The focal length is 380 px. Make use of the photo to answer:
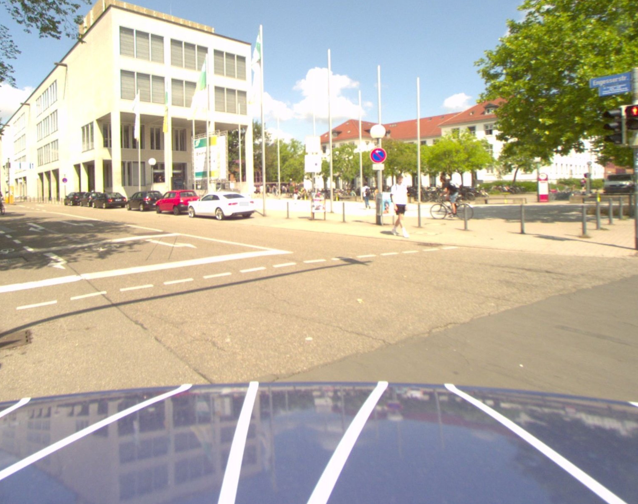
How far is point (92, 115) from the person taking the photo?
118 feet

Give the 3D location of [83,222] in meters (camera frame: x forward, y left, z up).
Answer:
(17.60, 11.97, 1.37)

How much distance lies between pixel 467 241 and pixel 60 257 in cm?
1087

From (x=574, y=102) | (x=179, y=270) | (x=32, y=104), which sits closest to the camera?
(x=179, y=270)

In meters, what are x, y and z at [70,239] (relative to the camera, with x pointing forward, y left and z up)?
(12.02, 8.60, 0.36)

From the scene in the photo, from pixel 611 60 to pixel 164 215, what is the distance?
71.5ft

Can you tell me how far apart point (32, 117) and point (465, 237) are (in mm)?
75210

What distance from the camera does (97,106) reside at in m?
34.6

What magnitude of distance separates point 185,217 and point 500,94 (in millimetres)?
16503

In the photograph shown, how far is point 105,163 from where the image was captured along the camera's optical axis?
1637 inches

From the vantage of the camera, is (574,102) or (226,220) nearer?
(574,102)

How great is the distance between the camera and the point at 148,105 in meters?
34.1

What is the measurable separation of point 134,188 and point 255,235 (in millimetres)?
33216

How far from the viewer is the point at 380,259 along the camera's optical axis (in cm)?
864

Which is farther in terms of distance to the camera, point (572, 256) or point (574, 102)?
point (574, 102)

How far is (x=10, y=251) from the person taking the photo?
9857 mm

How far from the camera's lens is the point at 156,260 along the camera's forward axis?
855cm

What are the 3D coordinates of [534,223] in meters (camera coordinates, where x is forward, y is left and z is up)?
(14.57, -7.17, 1.11)

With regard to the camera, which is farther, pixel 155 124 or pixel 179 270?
pixel 155 124

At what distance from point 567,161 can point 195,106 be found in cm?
6619

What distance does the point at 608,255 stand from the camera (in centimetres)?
940

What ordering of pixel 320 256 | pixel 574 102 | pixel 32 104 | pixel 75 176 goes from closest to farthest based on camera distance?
pixel 320 256 → pixel 574 102 → pixel 75 176 → pixel 32 104

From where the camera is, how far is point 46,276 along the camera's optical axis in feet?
23.3
